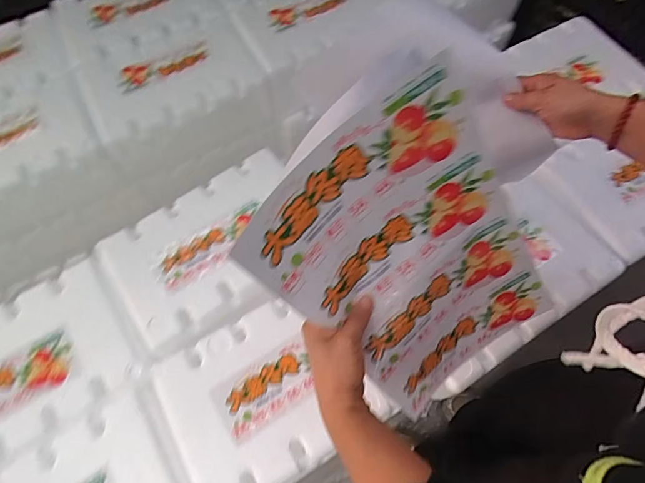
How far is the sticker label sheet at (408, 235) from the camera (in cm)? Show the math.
Edge pixels: (234, 261), (446, 56)
Actual span ≈ 31.7 cm
Span in the image = √((446 - 234)² + (261 - 56)²) = 295 px
Focal length ≈ 400 px
Depth = focal length · actual span / span in the image = 400 · 31.7 / 295 = 43.0 cm
